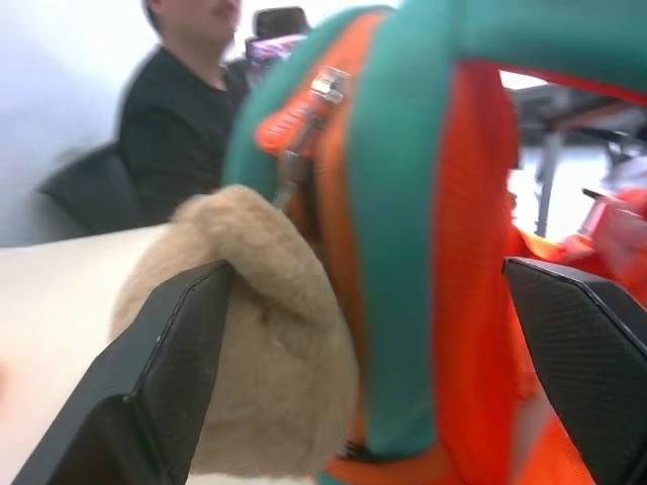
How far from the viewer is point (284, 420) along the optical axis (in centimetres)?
9.8

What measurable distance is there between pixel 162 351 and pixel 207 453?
0.045 meters

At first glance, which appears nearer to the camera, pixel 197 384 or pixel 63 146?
pixel 197 384

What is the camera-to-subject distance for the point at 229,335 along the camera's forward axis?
9.2 cm

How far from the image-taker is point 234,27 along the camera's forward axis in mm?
801

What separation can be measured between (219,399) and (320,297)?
33mm

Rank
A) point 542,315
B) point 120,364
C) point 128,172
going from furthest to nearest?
1. point 128,172
2. point 542,315
3. point 120,364

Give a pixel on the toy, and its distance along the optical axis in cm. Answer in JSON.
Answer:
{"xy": [274, 334], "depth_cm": 9.6}

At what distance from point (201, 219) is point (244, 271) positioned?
16 mm

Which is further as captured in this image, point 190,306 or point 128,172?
point 128,172

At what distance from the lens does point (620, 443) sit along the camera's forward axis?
0.064 m

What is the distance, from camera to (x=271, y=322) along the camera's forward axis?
0.096 metres

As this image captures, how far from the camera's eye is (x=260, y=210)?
0.091 m

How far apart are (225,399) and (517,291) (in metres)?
0.076

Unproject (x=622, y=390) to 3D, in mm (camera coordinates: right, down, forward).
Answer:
(48, 24, 64)

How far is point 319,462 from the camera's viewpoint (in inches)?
4.21

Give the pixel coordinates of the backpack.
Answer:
(404,254)

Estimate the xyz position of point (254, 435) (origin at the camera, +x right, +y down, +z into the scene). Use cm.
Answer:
(-1.7, 4.7, 9.6)

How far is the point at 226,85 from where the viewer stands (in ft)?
2.752
